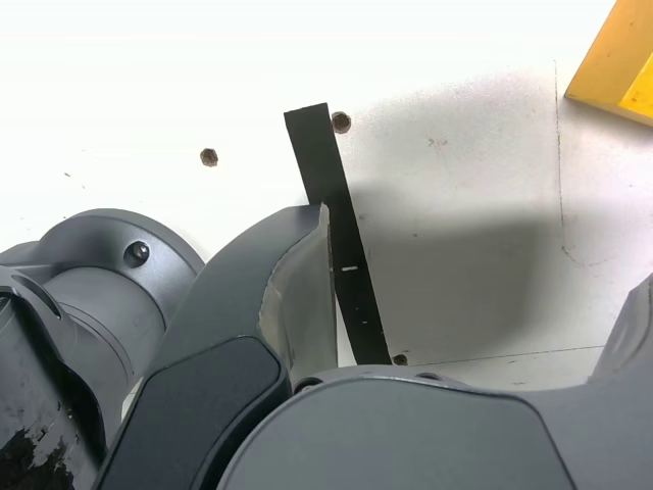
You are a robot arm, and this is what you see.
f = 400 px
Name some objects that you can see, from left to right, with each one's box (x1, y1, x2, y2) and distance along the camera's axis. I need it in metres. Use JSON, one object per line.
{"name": "black flat strip", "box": [285, 103, 391, 364], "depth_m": 0.179}
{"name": "yellow block", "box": [565, 0, 653, 126], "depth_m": 0.130}

